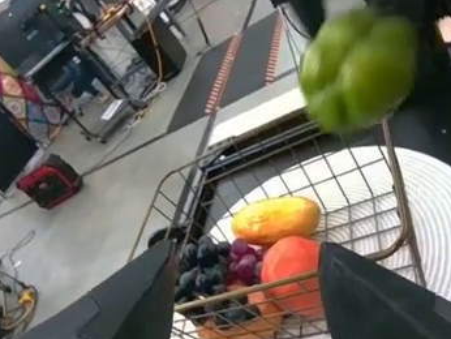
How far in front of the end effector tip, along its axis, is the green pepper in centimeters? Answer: approximately 11.8 cm
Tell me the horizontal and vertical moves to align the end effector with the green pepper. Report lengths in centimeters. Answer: right by 6.2 cm and up by 4.3 cm
